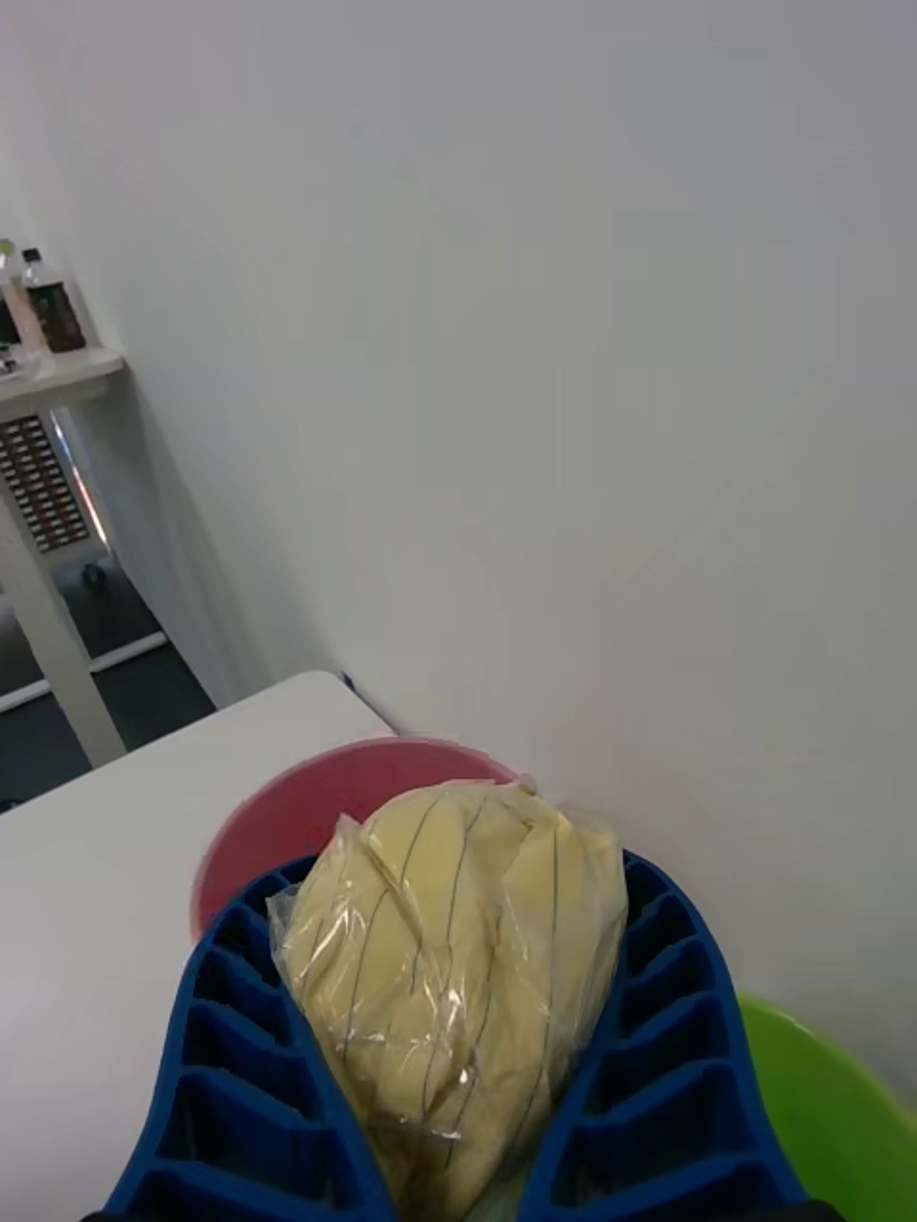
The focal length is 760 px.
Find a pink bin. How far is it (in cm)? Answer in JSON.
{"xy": [304, 808], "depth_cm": 42.0}
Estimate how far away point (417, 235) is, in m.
0.429
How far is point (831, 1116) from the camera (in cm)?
25.1
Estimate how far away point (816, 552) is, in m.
0.287
